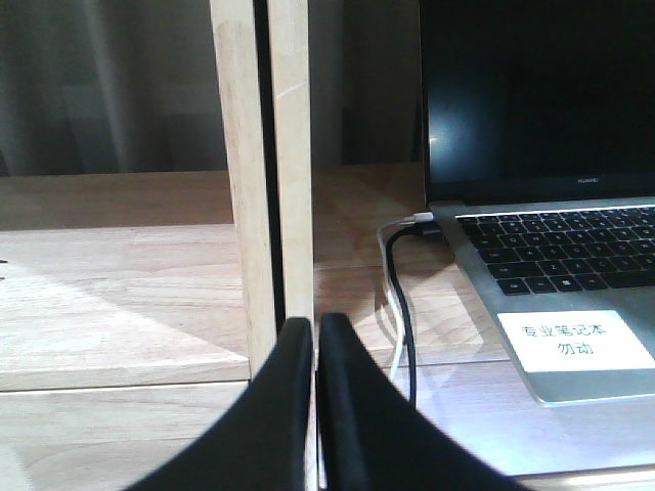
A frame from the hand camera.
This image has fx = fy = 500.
In camera coordinates, the spot at (520, 116) has a depth of 466 millimeters.
Subtracting the depth of the spot at (44, 416) from that of the spot at (501, 142) gives 137 millimeters.
From the camera's viewpoint, the farther of the spot at (206, 350) and the spot at (580, 46) is the spot at (580, 46).
Of the spot at (285, 328) and the spot at (518, 435), the camera is farther from the spot at (518, 435).
